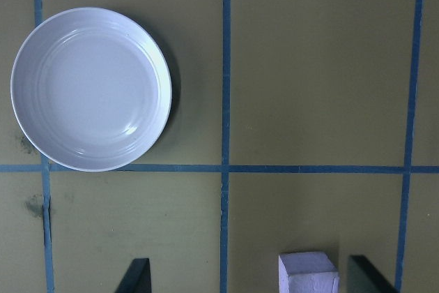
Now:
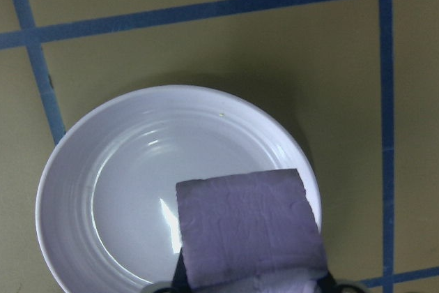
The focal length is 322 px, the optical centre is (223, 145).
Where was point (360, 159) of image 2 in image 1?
[208, 79]
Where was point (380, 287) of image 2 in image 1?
[220, 173]
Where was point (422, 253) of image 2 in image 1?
[249, 153]
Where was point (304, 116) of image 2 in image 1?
[176, 46]
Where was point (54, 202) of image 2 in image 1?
[24, 65]
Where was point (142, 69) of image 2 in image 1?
[89, 5]
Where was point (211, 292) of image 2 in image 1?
moved
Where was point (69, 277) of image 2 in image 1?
[22, 113]
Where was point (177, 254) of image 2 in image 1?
[90, 120]
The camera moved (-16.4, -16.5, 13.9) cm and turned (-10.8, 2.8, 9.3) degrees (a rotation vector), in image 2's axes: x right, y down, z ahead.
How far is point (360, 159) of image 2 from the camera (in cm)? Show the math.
Match in image 1: (208, 79)
Lens distortion: small
Corrected for the turn = (208, 79) rotated by (10.8, -2.8, -9.3) degrees = (175, 17)
Disparity in x = 175 - 360 = -185 px
Pixels from centre = 175 - 223 = -48 px
Depth = (focal length · move right - pixels from centre · move ahead) / disparity = (322 · (-16.4) - (-48) · 13.9) / (-185) = (-5280.8 - (-667.2)) / (-185) = -4613.6 / (-185) = 24.9 cm
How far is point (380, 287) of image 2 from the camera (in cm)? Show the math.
Match in image 1: (220, 173)
Lens distortion: small
Corrected for the turn = (220, 173) rotated by (10.8, -2.8, -9.3) degrees = (204, 114)
Disparity in x = 204 - 380 = -176 px
Pixels from centre = 204 - 223 = -19 px
Depth = (focal length · move right - pixels from centre · move ahead) / disparity = (322 · (-16.4) - (-19) · 13.9) / (-176) = (-5280.8 - (-264.1)) / (-176) = -5016.7 / (-176) = 28.5 cm
